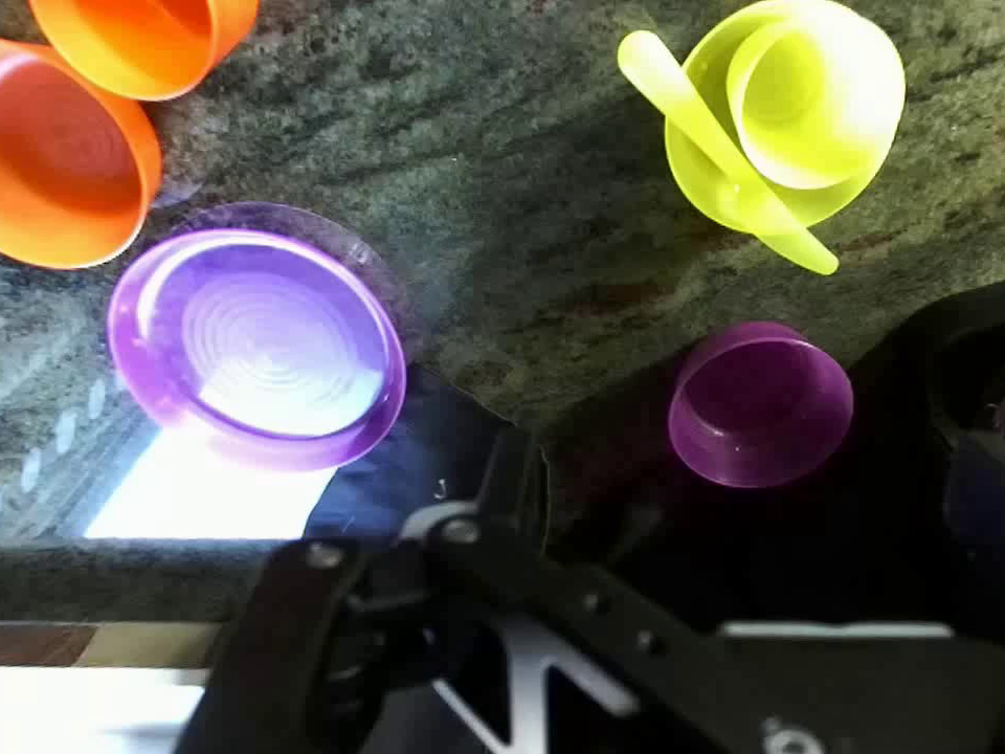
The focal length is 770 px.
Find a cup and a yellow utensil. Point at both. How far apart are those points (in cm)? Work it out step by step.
Cup: at (39, 148), depth ≈ 43.7 cm
Yellow utensil: at (648, 64), depth ≈ 36.8 cm
Gap across the image ≈ 34.2 cm
Depth gap = 43.7 − 36.8 = 6.9 cm
Straight-line distance = √(gap across the image² + depth gap²) = √(34.2² + 6.9²) = 34.9 cm
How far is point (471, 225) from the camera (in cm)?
47.2
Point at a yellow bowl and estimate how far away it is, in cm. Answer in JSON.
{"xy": [709, 190], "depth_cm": 41.4}
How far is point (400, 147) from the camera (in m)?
0.445
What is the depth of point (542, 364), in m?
0.527
